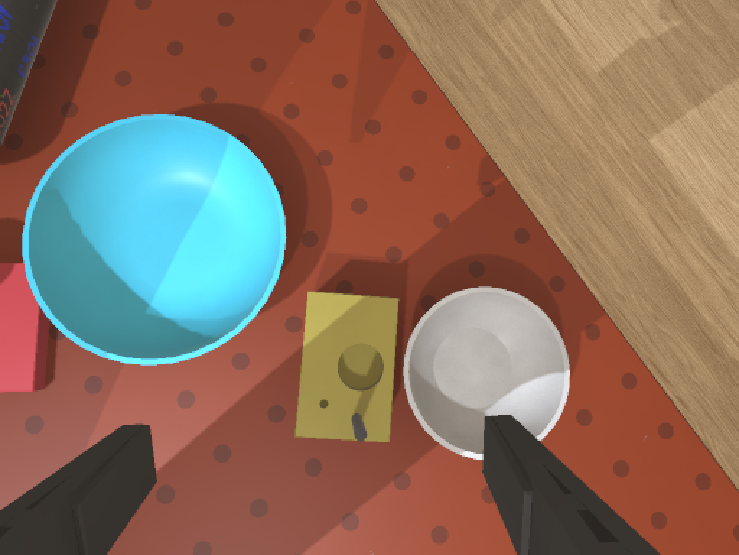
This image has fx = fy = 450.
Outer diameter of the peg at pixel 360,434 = 0.6 centimetres
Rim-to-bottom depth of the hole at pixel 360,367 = 1.0 centimetres
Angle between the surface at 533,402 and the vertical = 35 degrees
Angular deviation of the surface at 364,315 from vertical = 90 degrees
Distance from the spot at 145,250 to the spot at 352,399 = 15.7 centimetres
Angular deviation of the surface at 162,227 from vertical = 90 degrees
